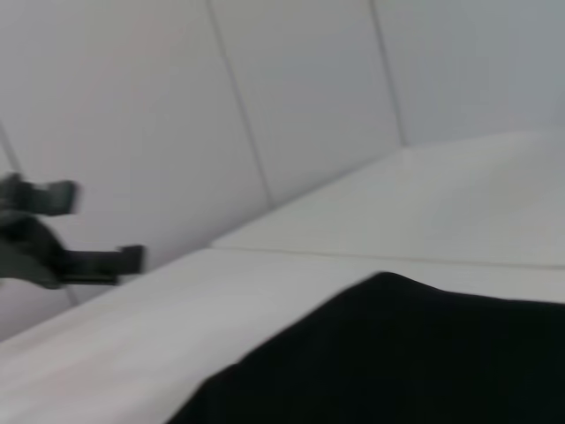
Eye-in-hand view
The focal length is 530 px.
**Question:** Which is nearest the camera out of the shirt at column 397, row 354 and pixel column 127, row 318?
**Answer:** shirt at column 397, row 354

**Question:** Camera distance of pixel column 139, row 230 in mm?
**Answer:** 865

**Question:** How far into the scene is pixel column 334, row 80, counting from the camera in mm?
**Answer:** 1089

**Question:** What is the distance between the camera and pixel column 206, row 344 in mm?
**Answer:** 503

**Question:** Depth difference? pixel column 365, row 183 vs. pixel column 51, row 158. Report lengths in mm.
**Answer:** 207

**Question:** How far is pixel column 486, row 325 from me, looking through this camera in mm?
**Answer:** 394

